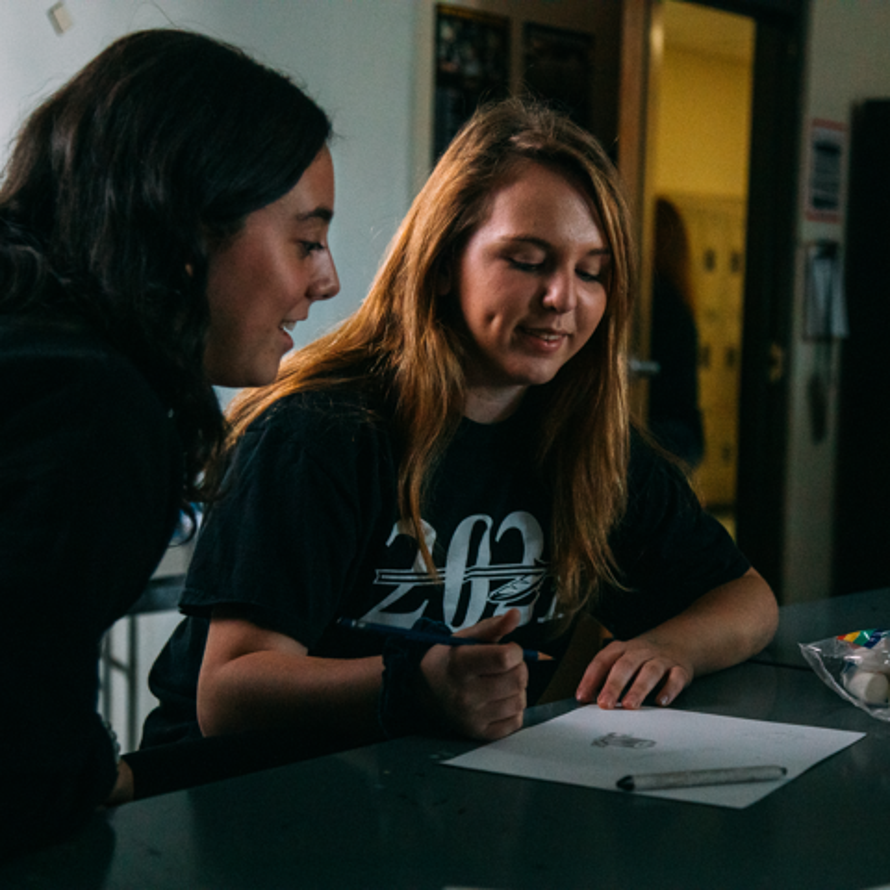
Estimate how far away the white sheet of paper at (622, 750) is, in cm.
90.8
